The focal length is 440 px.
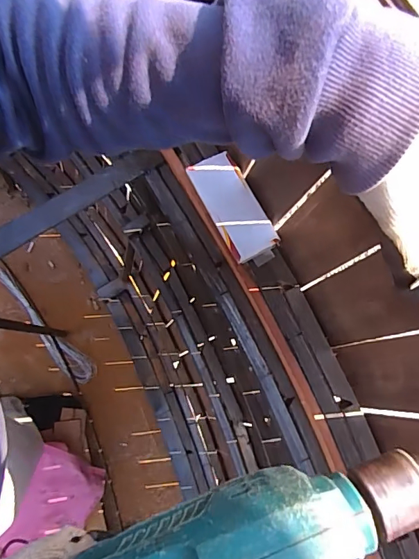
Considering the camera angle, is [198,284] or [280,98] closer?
[280,98]

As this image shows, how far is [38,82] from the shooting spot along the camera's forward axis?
235 millimetres

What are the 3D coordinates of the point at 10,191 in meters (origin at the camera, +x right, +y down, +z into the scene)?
(-0.660, -0.291, 1.431)

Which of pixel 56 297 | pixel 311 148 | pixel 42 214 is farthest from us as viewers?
pixel 56 297

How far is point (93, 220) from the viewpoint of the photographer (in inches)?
43.24

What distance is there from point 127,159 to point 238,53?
41.7 cm

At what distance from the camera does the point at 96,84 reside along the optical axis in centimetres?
22.9

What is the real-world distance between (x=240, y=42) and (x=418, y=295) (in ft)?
0.83

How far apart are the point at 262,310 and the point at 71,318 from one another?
0.99 meters

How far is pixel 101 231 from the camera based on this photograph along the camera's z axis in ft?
3.61

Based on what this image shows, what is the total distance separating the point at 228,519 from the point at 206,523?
1.0 centimetres

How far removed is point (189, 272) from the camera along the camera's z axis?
0.79 meters

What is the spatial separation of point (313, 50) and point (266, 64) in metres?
0.02

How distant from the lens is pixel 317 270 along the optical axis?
0.48 metres

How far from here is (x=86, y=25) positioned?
0.733ft

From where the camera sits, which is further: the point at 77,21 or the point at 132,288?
the point at 132,288

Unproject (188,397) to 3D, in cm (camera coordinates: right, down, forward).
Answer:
(-5.0, 27.7, 105.1)

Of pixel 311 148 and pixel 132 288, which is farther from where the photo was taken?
pixel 132 288

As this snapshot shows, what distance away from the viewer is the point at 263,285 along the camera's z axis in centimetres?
51.8

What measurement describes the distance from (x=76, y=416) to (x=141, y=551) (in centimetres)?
111.2

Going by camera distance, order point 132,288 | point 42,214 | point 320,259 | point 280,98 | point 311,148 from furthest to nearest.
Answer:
point 132,288
point 42,214
point 320,259
point 311,148
point 280,98

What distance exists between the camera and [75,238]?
3.787 ft

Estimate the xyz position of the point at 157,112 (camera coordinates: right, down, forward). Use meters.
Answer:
(-0.027, -0.088, 0.228)
